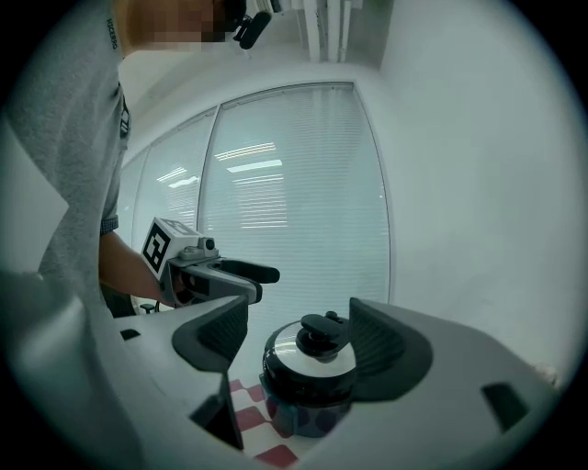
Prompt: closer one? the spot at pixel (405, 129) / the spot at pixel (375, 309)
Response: spot at pixel (375, 309)

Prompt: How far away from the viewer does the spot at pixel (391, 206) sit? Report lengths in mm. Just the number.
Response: 584

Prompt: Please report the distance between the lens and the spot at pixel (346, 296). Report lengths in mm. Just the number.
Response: 600

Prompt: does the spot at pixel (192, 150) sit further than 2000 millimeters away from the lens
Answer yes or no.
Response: no

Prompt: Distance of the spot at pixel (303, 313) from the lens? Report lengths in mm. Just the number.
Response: 625

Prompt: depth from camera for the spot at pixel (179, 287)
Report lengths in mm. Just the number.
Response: 136

